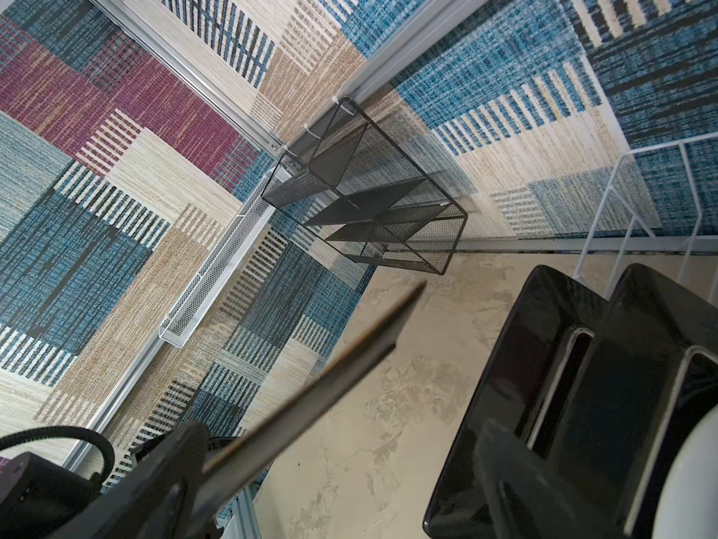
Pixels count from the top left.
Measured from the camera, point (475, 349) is 0.522 m away.
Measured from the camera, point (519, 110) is 0.394 m away.
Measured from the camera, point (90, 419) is 0.644 m away.
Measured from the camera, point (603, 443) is 0.182 m away.
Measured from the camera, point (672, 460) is 0.176 m away.
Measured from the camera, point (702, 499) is 0.162 m away.
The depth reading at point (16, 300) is 0.570 m.
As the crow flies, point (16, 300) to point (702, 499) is 0.954 m.
